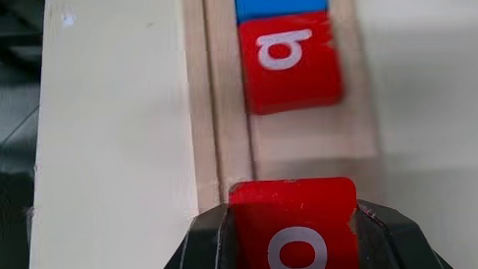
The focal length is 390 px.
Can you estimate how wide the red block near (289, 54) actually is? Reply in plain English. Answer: The width across the red block near (289, 54) works out to 3.1 centimeters.
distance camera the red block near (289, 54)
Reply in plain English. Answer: Seen from the camera, the red block near (289, 54) lies at a depth of 13.1 centimeters.
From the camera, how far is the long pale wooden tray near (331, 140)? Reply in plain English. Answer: Along the camera's viewing axis, the long pale wooden tray near (331, 140) is 13.3 centimeters out.
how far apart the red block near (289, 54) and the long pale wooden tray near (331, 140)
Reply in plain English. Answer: Measured in 3D, the distance from the red block near (289, 54) to the long pale wooden tray near (331, 140) is 3.3 centimeters.
